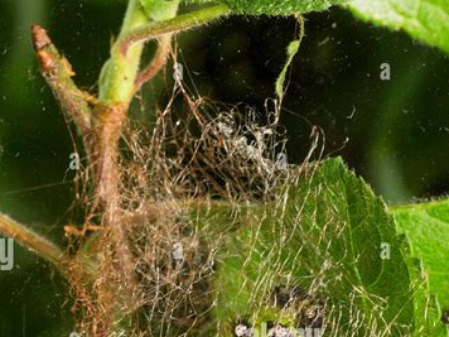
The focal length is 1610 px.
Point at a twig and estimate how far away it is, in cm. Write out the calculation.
Location: (62, 81)
Edges: (33, 24), (90, 131)
Size in the image = √((90 - 33)² + (131 - 24)²) = 121 px
Physical size ≈ 1.1 cm
Distance = focal length × physical size / size in the image = 1610 × 1.1 / 121 = 14.6 cm
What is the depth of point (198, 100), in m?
0.148
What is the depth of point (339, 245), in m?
0.141
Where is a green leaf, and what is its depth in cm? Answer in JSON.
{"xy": [355, 306], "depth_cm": 14.3}
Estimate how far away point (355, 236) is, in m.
0.140
